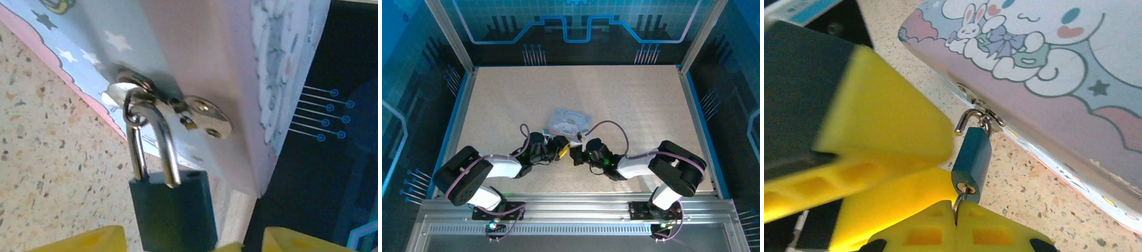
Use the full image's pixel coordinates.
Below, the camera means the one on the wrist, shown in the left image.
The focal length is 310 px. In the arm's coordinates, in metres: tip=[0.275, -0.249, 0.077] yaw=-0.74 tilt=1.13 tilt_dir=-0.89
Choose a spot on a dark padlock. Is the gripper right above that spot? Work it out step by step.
Dark padlock: at (172, 208)
Spot straight below the gripper: (173, 233)
Gap right in the picture ~ 0.002 m
Gap up in the picture ~ 0.010 m
Picture right, in the arm's axes = (cos(yaw), sin(yaw)) = (cos(-0.74), sin(-0.74)) = (0.738, -0.674)
Picture up, in the arm's axes = (-sin(yaw), cos(yaw)) = (0.674, 0.738)
Move = gap right * picture right + gap up * picture up = 0.002 * (0.738, -0.674) + 0.010 * (0.674, 0.738) = (0.008, 0.006) m
Goal = tip + move = (0.275, -0.249) + (0.008, 0.006) = (0.283, -0.243) m
Length of the move = sqrt(0.008**2 + 0.006**2) = 0.010 m
Lined up (within 0.02 m)? 0.010 < 0.02, so yes
